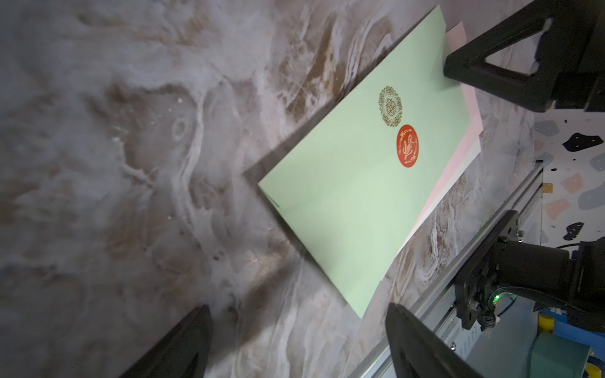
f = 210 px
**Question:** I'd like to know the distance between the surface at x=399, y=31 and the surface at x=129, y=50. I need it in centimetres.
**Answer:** 17.3 cm

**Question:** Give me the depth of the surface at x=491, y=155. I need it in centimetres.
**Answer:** 27.9 cm

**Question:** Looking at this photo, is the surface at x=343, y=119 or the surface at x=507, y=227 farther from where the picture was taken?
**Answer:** The surface at x=507, y=227

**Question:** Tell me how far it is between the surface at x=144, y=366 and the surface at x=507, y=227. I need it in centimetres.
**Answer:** 41.7 cm

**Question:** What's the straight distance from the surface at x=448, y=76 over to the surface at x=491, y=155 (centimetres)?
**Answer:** 15.9 cm

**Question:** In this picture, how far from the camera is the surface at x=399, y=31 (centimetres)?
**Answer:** 15.9 cm

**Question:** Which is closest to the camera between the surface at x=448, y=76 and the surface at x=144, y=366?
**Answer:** The surface at x=144, y=366

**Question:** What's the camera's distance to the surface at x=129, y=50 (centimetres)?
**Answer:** 7.6 cm

